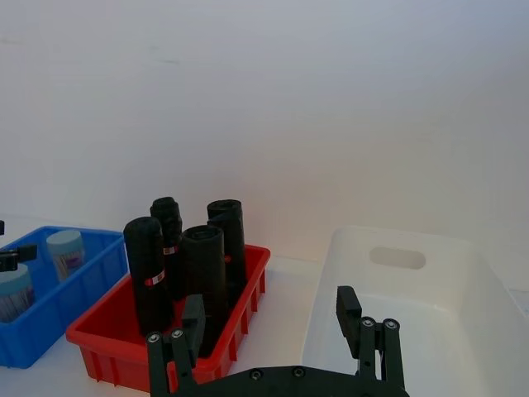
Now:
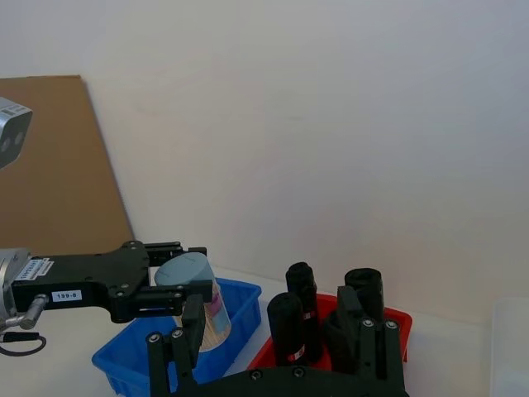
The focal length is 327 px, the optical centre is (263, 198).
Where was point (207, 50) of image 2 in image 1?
out of view
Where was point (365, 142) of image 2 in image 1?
[237, 90]
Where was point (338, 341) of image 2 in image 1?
[192, 251]
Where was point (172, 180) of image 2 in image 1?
[30, 124]
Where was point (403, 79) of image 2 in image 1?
[271, 31]
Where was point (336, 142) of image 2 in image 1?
[211, 89]
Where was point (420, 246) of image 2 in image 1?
[282, 192]
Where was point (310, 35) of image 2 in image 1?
out of view
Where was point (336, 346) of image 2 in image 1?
[190, 257]
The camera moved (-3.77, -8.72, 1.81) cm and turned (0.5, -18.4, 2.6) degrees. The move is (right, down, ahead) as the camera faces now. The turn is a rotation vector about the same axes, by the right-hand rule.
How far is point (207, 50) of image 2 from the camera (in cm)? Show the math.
Same point in image 1: out of view, so can't triangulate
Depth by eye ≈ 58.9 cm
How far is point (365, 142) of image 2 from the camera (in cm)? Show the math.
Same point in image 1: (237, 90)
Lens distortion: small
With the camera's turn undone = (237, 90) rotated by (-0.5, 18.4, -2.6) degrees = (339, 89)
Shift in y = 89 − 142 = -53 px
Pixels from centre = 89 − 198 = -109 px
Depth = (focal length × move down − pixels from centre × move ahead) / shift = (327 × (-8.72) − (-109) × 1.81) / (-53) = (-2851.44 − (-197.29)) / (-53) = -2654.15 / (-53) = 50.1 cm
